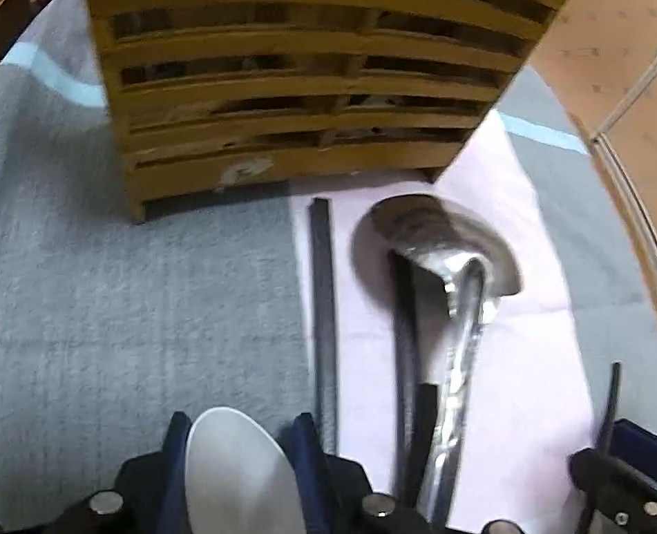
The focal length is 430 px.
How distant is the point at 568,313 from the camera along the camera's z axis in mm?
180

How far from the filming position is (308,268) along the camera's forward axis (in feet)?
0.517

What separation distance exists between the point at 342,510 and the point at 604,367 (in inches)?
6.54

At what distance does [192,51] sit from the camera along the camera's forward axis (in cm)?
10.2

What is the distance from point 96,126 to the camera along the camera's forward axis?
0.170 metres

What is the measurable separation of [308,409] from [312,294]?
4.2 cm

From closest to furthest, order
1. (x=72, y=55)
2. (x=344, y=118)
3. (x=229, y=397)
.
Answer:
(x=229, y=397) → (x=344, y=118) → (x=72, y=55)

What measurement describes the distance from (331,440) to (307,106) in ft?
0.375

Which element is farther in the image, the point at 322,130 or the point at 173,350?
the point at 322,130

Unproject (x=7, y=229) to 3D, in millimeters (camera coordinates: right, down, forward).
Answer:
(-119, -18, 127)

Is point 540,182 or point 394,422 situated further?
point 540,182

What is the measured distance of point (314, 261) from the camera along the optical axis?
16.0 cm

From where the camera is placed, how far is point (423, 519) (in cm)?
7.1

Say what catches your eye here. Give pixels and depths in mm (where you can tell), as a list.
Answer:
- white plastic spoon [247, 499]
- slatted wooden utensil holder [309, 50]
- steel ladle [448, 251]: 155 mm

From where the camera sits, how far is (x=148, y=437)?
11.5 centimetres

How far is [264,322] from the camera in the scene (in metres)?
0.142

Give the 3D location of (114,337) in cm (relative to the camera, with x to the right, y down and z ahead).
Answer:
(-7.0, 2.3, 12.6)

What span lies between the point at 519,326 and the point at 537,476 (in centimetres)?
6.3
